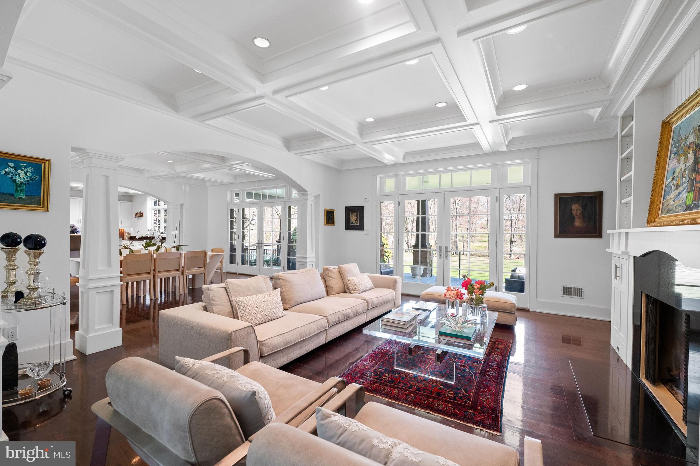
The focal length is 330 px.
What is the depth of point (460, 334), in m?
2.85
